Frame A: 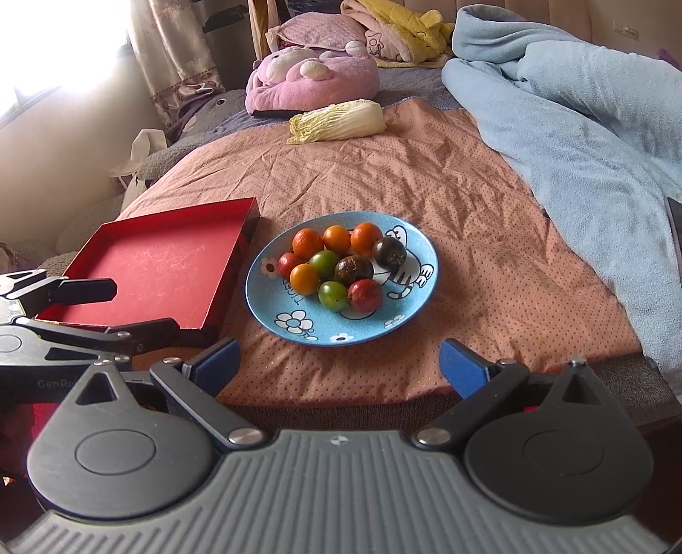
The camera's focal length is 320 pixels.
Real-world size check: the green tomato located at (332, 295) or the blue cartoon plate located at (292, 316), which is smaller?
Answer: The green tomato
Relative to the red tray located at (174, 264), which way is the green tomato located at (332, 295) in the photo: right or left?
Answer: Right
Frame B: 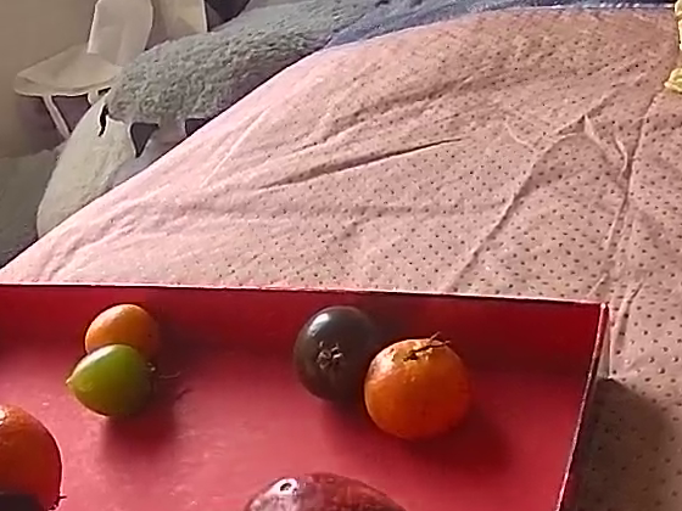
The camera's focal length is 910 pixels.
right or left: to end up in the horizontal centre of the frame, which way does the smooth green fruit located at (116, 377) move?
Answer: Right
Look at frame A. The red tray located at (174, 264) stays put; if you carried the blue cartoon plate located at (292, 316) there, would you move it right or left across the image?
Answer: Left
